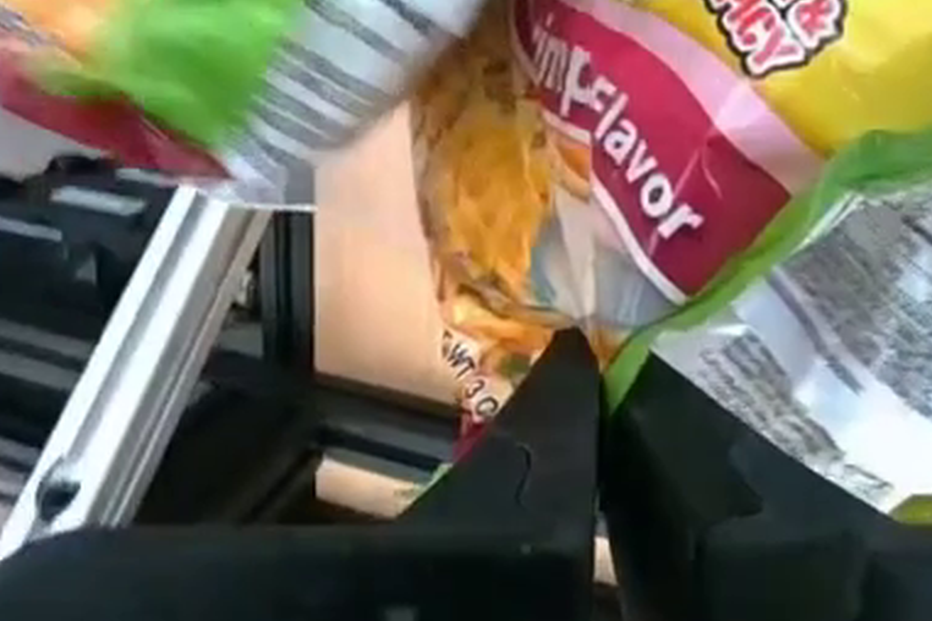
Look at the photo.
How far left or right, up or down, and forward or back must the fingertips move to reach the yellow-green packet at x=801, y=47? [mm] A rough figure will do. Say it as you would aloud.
Right: seventeen millimetres, up: forty-five millimetres, back: sixteen millimetres.
